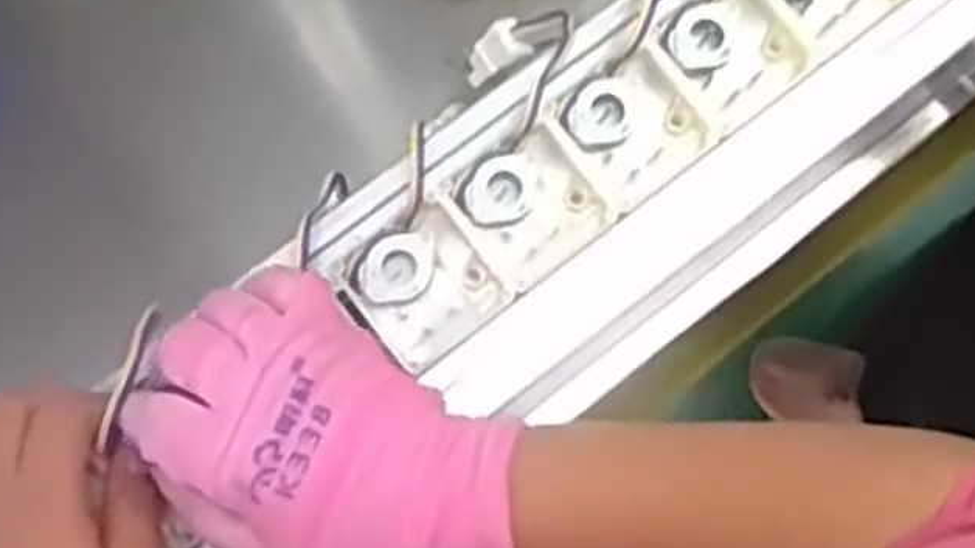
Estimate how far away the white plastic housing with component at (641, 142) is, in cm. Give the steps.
Endpoints: (588, 79), (667, 183)
Physical span ≈ 5.1 cm
Apparent span = √((667 − 588)² + (183 − 79)²) = 131 px
Focal length ≈ 1240 px
Distance = focal length × physical span / apparent span = 1240 × 5.1 / 131 = 48.3 cm
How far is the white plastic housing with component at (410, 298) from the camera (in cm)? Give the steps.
Endpoints: (364, 240), (452, 349)
Physical span ≈ 5.3 cm
Apparent span = √((452 − 364)² + (349 − 240)²) = 140 px
Distance = focal length × physical span / apparent span = 1240 × 5.3 / 140 = 46.9 cm
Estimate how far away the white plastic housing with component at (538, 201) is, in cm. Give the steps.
Endpoints: (486, 156), (565, 261)
Physical span ≈ 5.0 cm
Apparent span = √((565 − 486)² + (261 − 156)²) = 131 px
Distance = focal length × physical span / apparent span = 1240 × 5.0 / 131 = 47.3 cm
